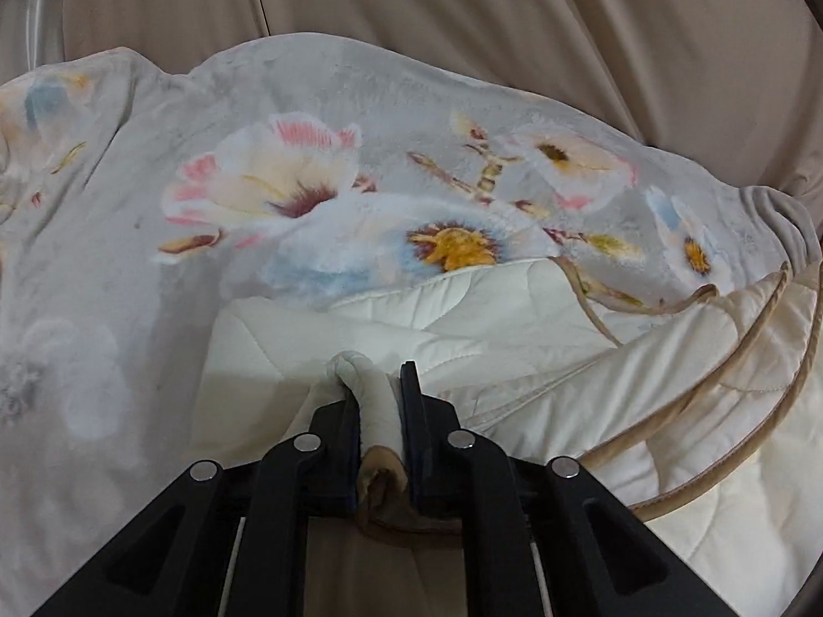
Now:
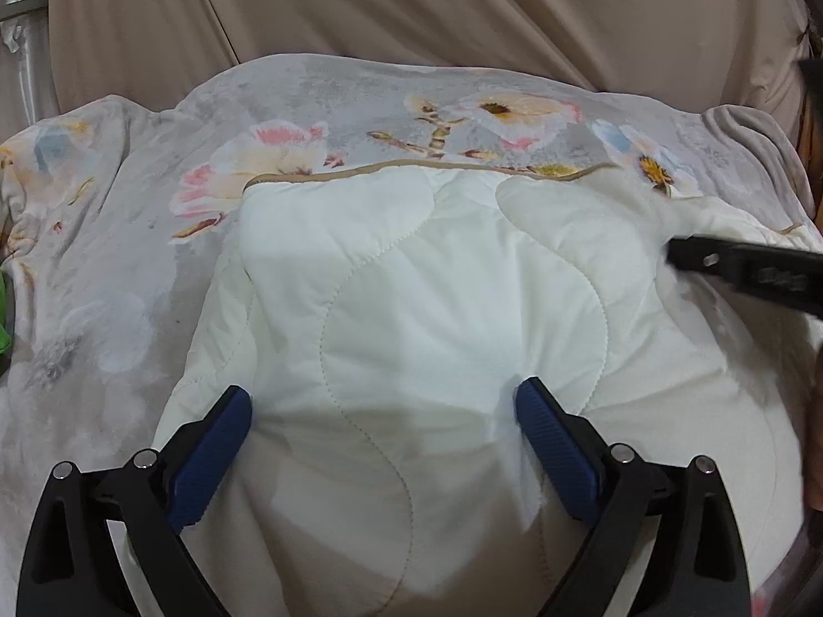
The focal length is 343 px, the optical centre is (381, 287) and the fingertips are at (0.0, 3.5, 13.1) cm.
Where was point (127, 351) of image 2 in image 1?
[96, 412]
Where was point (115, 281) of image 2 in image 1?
[87, 297]
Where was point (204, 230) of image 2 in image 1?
[198, 250]
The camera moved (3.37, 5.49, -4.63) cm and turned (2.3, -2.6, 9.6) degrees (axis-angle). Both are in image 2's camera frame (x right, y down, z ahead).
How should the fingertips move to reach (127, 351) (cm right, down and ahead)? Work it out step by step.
In image 1: (96, 412)
Lens distortion: too large to triangulate
Depth: about 17.8 cm
Right of the camera: about -16.8 cm
Down from the camera: about 4.2 cm
Offset = (right, down, depth) - fingertips = (-16.8, 4.2, 17.8) - (0.0, 3.5, 13.1) = (-16.8, 0.7, 4.7) cm
Would the fingertips close on that exact spot? no
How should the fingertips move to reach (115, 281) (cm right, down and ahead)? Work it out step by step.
In image 1: (87, 297)
Lens distortion: too large to triangulate
Depth: about 23.4 cm
Right of the camera: about -23.4 cm
Down from the camera: about -0.5 cm
Offset = (right, down, depth) - fingertips = (-23.4, -0.5, 23.4) - (0.0, 3.5, 13.1) = (-23.4, -4.0, 10.3) cm
Would the fingertips close on that exact spot? no
